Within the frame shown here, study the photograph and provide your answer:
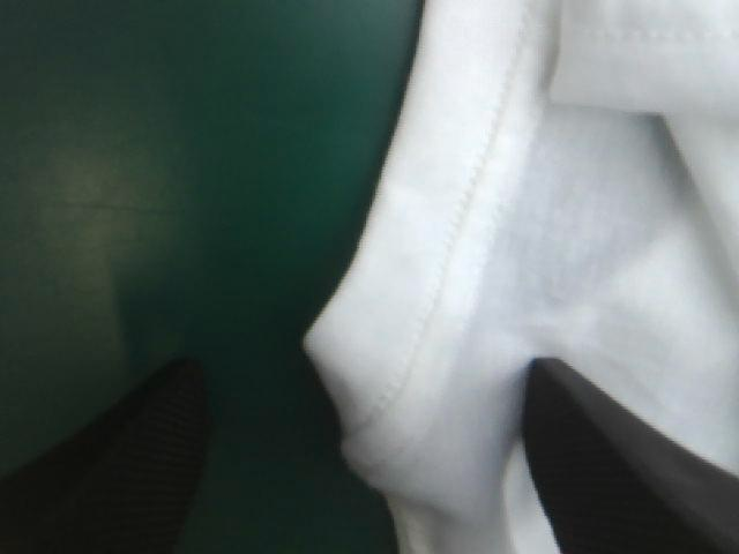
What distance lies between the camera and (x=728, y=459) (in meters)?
0.13

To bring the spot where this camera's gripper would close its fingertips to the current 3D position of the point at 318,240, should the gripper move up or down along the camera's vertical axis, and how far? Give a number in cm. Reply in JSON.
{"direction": "up", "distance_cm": 3.3}

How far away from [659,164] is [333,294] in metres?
0.07

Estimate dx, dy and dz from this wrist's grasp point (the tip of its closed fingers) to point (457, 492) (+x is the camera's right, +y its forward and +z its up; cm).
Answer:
(1.8, 0.2, -2.0)

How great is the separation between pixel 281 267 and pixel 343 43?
0.04 meters

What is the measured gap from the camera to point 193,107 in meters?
0.10

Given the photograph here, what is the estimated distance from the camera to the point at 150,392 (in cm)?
9.8

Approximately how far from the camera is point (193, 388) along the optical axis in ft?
0.36

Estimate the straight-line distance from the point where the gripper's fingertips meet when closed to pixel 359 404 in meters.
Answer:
0.006

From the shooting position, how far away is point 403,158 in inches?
4.21

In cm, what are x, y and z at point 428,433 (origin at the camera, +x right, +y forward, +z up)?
(1.3, 11.6, -3.8)

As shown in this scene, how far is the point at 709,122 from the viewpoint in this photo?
0.10m

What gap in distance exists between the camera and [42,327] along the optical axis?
4.50 inches

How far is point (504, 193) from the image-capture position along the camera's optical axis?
0.359 ft

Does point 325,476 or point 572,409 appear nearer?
point 572,409

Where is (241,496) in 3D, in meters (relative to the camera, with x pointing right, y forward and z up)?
(-0.028, 0.129, -0.056)

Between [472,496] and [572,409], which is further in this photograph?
[472,496]

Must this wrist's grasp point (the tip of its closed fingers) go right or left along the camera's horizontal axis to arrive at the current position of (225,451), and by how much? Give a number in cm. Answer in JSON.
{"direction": "left", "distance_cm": 3.2}

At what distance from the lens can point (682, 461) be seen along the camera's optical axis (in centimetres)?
8.0

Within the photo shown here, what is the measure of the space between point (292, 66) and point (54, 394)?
82 mm

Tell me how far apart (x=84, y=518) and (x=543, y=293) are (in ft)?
0.29

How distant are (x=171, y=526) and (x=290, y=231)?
2.23 inches

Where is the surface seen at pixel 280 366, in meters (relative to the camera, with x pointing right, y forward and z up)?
(-0.018, 0.120, -0.025)

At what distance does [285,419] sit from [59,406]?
0.153 ft
